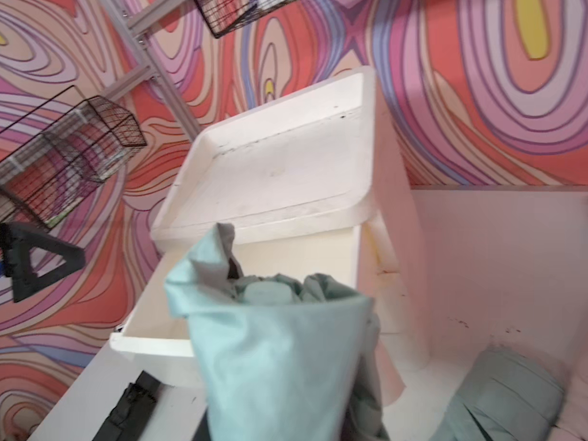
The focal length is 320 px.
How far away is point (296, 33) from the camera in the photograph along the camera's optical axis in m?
0.58

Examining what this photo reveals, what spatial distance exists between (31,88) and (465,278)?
846mm

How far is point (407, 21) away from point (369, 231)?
357 mm

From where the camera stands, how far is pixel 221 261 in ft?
0.28

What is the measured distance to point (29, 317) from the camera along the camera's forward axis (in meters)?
0.64

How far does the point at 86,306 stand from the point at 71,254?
55.7 cm

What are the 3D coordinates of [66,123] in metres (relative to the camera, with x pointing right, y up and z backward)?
(-0.478, 0.190, -0.635)

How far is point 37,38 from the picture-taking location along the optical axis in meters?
0.61

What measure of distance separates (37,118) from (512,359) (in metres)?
0.86

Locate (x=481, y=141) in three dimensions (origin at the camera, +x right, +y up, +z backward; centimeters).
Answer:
(30.2, 12.2, -54.2)

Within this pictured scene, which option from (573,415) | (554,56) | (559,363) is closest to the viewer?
(573,415)

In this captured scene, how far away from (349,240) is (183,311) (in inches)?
9.54

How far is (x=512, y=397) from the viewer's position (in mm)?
323

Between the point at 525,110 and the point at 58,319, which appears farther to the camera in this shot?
the point at 58,319

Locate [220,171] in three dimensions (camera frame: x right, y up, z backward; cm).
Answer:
(-10.6, 6.4, -44.4)

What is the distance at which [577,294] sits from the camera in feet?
1.29

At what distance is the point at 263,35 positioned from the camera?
2.023ft

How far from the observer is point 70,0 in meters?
0.65

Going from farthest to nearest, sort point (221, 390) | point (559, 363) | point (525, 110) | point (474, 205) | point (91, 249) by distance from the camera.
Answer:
point (91, 249)
point (474, 205)
point (525, 110)
point (559, 363)
point (221, 390)

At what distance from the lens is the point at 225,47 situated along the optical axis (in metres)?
0.68

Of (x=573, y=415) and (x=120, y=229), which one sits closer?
(x=573, y=415)

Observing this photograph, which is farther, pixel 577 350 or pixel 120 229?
pixel 120 229

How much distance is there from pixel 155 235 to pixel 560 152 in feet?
1.90
